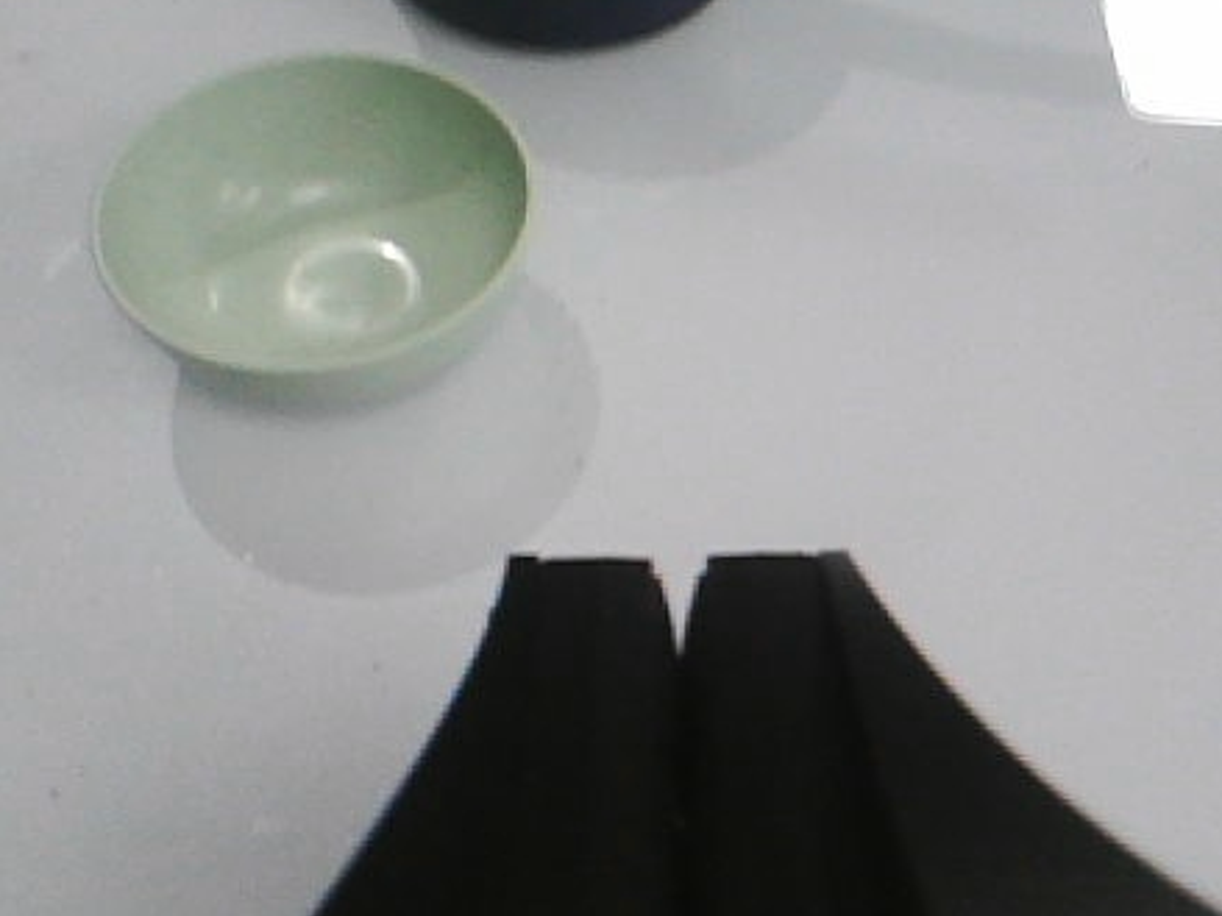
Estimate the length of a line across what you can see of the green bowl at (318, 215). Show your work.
Actual size: about 13.2 cm
Edge pixels: (107, 186), (520, 247)
Size in pixels = sqrt((520 - 107)^2 + (247 - 186)^2) = 417 px
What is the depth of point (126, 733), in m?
0.383
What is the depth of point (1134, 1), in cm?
59.7
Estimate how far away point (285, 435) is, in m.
0.445
